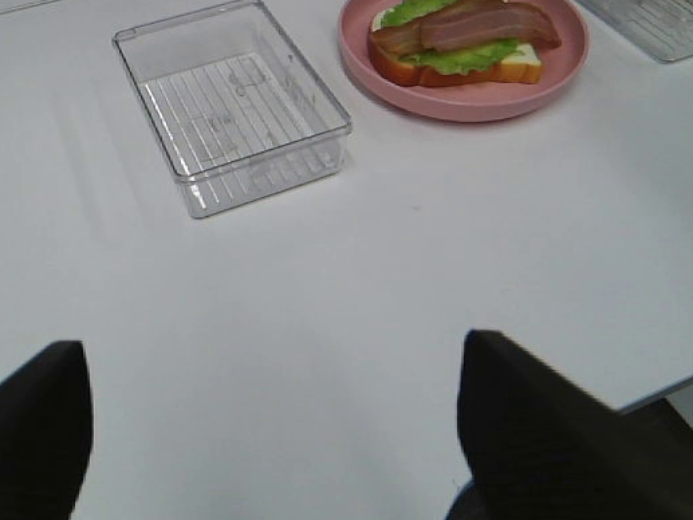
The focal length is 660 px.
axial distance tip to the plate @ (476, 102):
16.0in
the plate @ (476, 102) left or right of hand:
right
